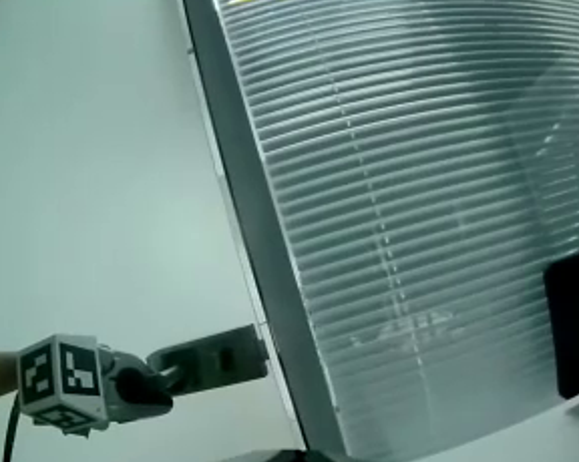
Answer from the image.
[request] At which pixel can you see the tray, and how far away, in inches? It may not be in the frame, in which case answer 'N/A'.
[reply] N/A
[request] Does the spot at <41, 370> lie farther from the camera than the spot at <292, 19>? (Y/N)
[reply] N
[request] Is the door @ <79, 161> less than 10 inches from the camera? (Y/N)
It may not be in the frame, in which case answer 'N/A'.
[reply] N
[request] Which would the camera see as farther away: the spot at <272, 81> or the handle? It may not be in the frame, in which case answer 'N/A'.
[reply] The spot at <272, 81>
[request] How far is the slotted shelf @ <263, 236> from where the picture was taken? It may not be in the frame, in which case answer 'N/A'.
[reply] N/A
